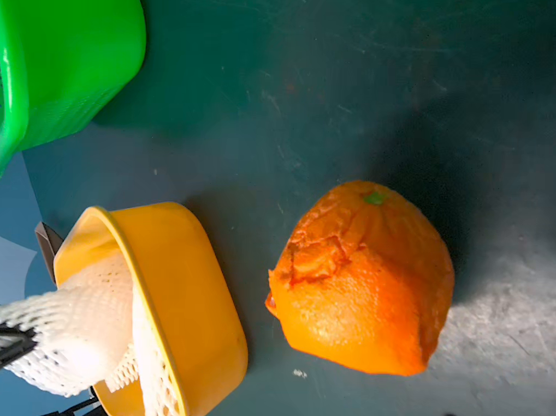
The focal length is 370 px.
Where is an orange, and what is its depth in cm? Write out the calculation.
Pixel: (362, 279)
Edge pixels: (335, 361), (393, 191)
Span in pixels = √((393 - 335)² + (361 - 191)²) = 180 px
Real span ≈ 5.8 cm
Distance from the camera = focal length × real span / span in pixels = 370 × 5.8 / 180 = 11.9 cm
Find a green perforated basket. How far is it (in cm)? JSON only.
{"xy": [31, 13], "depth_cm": 18.7}
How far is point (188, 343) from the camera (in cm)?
23.2
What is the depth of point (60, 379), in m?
0.266
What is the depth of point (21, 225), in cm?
70.0
